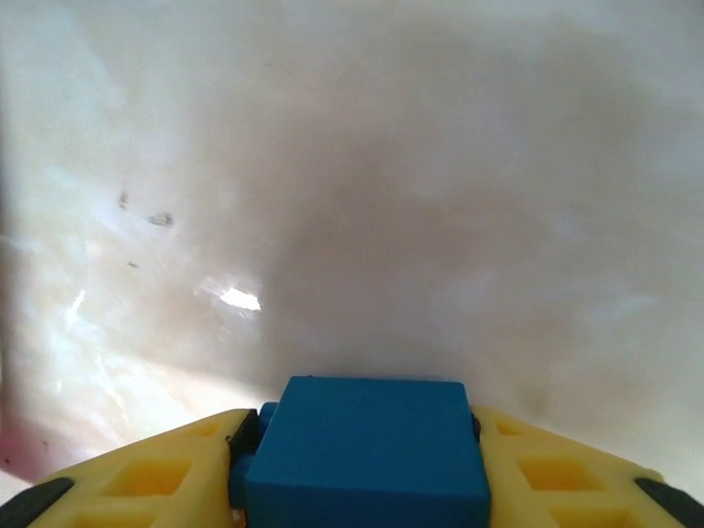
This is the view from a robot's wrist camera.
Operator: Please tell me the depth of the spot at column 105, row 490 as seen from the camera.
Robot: The depth of the spot at column 105, row 490 is 6.0 cm.
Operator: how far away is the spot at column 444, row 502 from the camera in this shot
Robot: The camera sees the spot at column 444, row 502 at a depth of 6.4 cm.
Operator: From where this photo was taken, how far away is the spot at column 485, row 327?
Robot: The camera depth at the spot at column 485, row 327 is 9.4 cm.
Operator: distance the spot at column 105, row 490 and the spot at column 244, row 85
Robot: A string stretched from the spot at column 105, row 490 to the spot at column 244, row 85 would measure 7.4 cm.
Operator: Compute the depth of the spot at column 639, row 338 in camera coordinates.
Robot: From where the picture was taken, the spot at column 639, row 338 is about 9.0 cm away.
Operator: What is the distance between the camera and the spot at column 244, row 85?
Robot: From where the picture was taken, the spot at column 244, row 85 is about 8.7 cm away.
